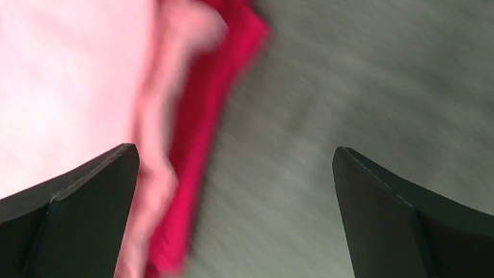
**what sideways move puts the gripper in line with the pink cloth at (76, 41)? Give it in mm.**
85 millimeters to the left

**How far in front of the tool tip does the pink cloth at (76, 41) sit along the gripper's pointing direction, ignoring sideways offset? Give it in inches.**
Around 3.0 inches

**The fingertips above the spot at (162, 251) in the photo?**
Yes

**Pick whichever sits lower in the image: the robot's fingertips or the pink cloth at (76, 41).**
The robot's fingertips

